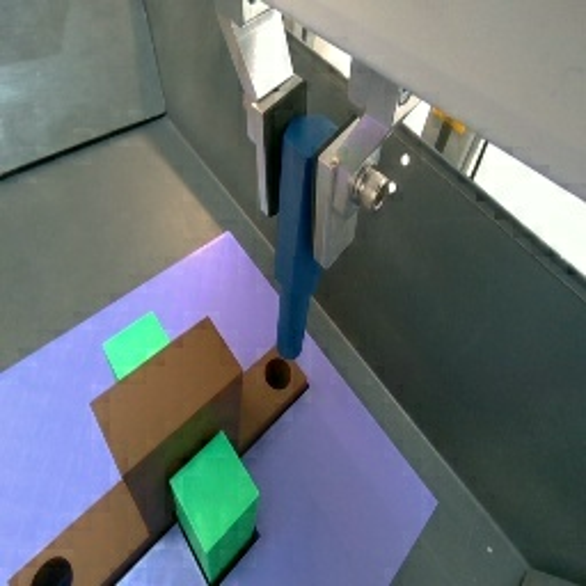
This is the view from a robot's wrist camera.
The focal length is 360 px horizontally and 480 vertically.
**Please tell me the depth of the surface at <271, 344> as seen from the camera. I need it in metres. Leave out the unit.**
0.27

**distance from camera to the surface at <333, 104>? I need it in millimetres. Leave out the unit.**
300

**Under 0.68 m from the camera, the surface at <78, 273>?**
yes

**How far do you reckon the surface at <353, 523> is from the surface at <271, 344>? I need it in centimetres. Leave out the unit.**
11

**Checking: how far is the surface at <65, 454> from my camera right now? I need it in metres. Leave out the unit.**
0.21

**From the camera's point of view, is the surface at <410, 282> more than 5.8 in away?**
yes

